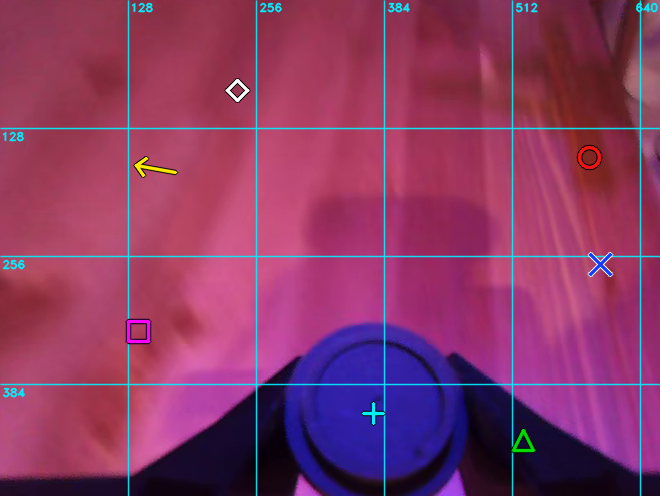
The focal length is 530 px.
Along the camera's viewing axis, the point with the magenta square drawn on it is 24 cm out.
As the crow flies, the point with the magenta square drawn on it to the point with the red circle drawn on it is 25 cm.
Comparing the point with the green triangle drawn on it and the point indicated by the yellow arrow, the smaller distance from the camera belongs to the point with the green triangle drawn on it.
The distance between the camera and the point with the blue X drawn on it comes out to 24 cm.
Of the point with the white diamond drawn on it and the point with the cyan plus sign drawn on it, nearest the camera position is the point with the cyan plus sign drawn on it.
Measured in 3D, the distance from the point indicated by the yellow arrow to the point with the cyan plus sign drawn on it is 26 cm.
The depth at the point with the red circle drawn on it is 29 cm.
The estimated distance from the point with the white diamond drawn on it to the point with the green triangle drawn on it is 32 cm.
